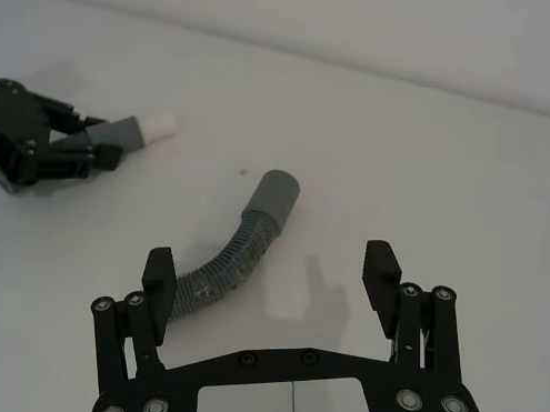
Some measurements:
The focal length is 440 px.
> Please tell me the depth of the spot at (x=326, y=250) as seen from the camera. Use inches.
11.7 in
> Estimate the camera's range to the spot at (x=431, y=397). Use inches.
4.2 in
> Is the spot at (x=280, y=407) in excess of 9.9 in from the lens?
no
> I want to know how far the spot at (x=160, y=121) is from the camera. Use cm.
34.9 cm
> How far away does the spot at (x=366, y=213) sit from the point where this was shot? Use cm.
31.7 cm
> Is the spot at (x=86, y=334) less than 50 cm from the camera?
yes
